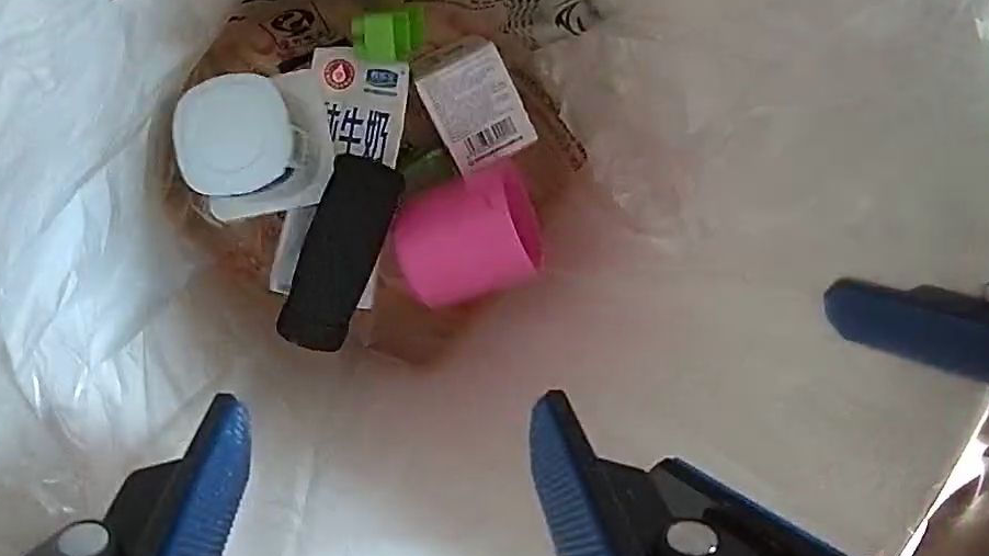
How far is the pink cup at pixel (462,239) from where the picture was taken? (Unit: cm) 30.4 cm
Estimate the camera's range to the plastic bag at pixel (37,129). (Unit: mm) 108 mm
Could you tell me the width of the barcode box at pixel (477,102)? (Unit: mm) 44 mm
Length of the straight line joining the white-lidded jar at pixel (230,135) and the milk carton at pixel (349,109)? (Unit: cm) 7.2 cm
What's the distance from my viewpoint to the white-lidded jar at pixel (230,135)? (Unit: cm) 24.9 cm
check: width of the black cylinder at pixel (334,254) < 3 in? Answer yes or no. Yes
